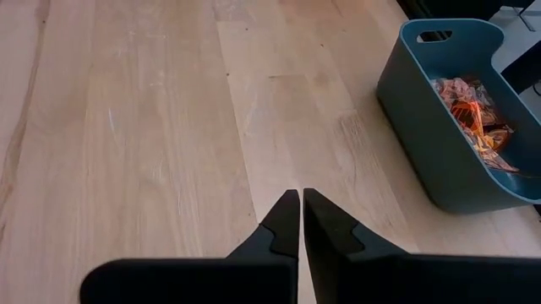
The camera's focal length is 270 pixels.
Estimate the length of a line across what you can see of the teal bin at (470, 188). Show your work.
Physical span ≈ 14.3 cm
Edges: (401, 141), (517, 94)
Apparent span = √((517 − 401)² + (141 − 94)²) = 125 px
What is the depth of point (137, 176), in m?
0.237
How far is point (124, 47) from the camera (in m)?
0.304
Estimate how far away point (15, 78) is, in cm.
26.2
